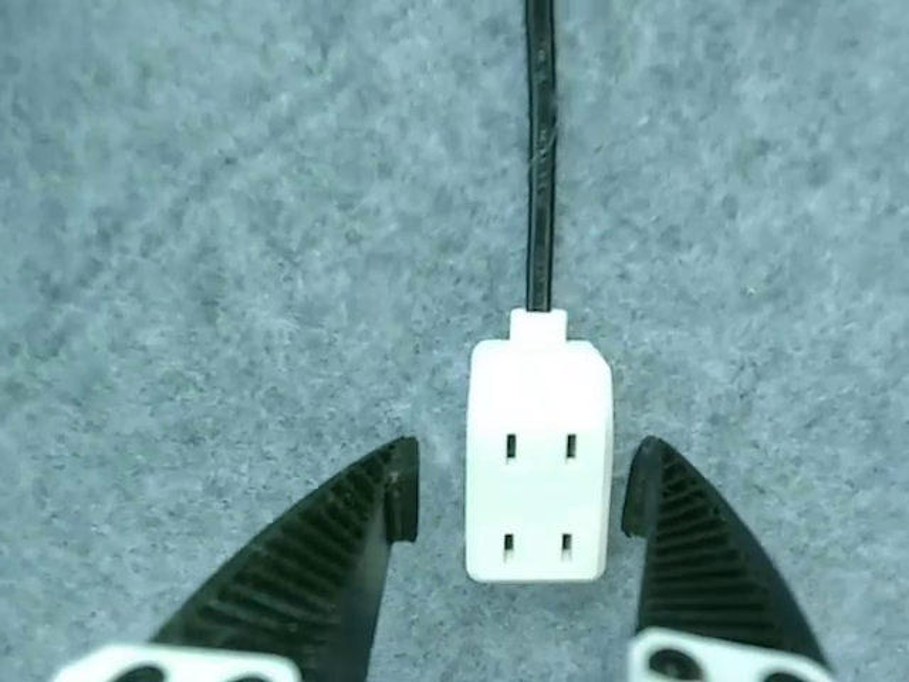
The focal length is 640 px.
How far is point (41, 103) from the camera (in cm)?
12.8
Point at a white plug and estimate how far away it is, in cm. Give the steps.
Location: (541, 387)
Edges: (539, 313), (539, 581)
Size in the image = 581 - 313 = 268 px
Actual size: about 5.4 cm
Distance from the camera = focal length * actual size / size in the image = 640 * 5.4 / 268 = 12.9 cm
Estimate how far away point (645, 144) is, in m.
0.13
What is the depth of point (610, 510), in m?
0.15
